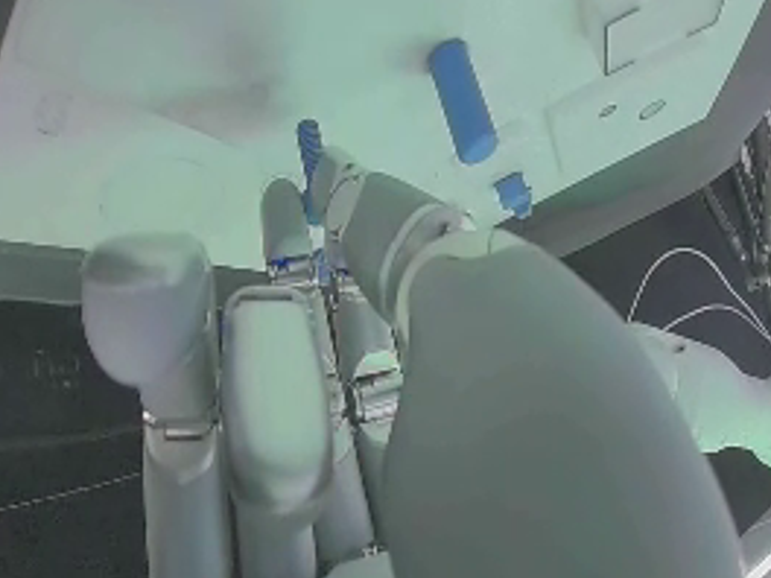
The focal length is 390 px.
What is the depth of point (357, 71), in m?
0.154
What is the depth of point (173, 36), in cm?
10.1
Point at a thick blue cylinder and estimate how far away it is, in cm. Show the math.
Location: (471, 124)
Edges: (444, 44), (481, 161)
Size in the image = sqrt((481 - 444)^2 + (161 - 44)^2) = 123 px
Real size ≈ 4.5 cm
Distance = focal length * real size / size in the image = 390 * 4.5 / 123 = 14.3 cm
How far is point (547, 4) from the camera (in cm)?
15.1
